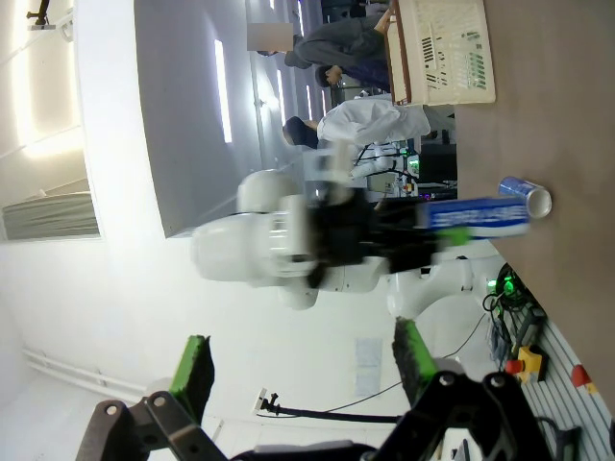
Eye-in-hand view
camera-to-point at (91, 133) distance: 2.07 metres
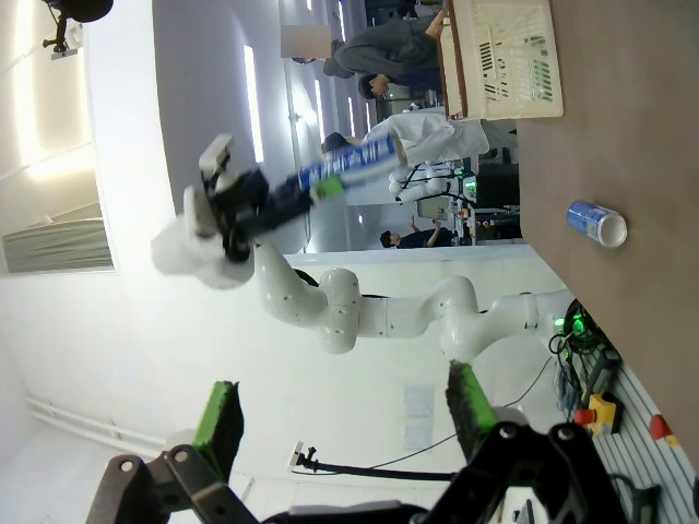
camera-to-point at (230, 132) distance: 2.82 metres
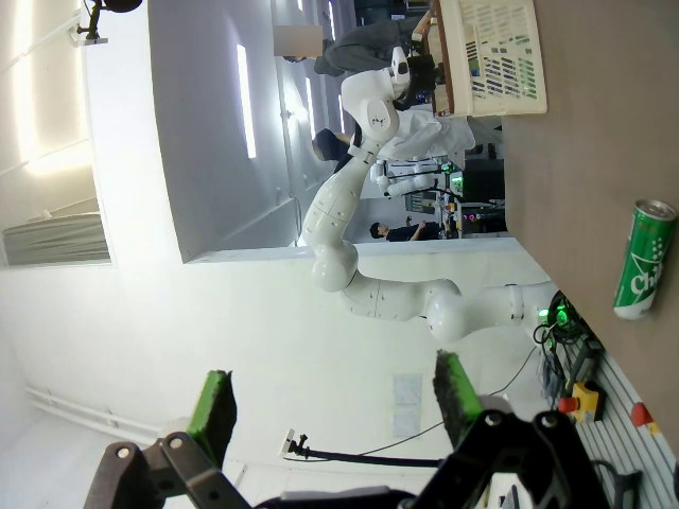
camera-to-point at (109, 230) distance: 2.27 metres
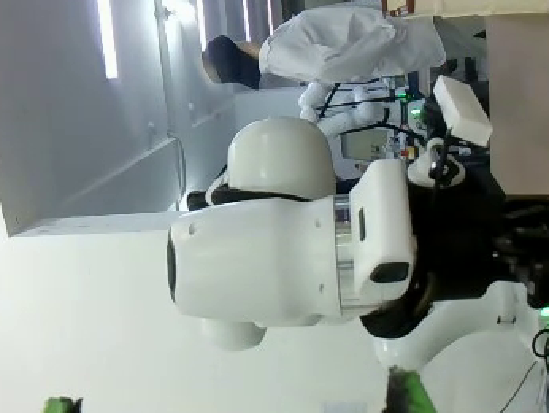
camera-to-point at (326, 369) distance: 2.19 metres
